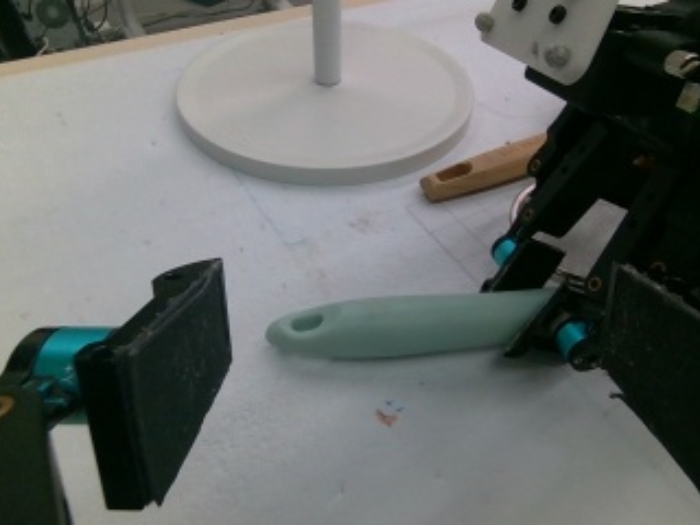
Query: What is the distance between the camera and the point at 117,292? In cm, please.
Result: It's 22.8 cm away.
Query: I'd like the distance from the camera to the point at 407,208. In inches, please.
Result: I'd say 10.6 in.
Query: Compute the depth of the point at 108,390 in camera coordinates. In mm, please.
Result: Depth: 65 mm.
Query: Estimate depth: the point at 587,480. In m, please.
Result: About 0.173 m from the camera.
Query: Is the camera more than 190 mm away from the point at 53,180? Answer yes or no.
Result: Yes.
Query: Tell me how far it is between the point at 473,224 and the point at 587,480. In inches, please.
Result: ~5.4 in
